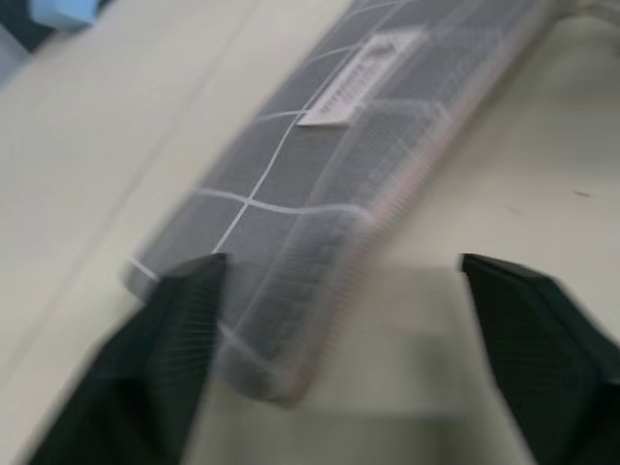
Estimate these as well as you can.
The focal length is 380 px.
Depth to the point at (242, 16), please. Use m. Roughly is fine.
About 0.31 m from the camera.
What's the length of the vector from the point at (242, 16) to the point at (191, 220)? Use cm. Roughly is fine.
Around 24 cm.
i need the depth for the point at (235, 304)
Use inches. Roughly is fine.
Depth: 4 in.
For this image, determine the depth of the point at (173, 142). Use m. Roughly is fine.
0.24 m from the camera.
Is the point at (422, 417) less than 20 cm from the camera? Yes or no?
yes
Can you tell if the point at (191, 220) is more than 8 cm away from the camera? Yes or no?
yes
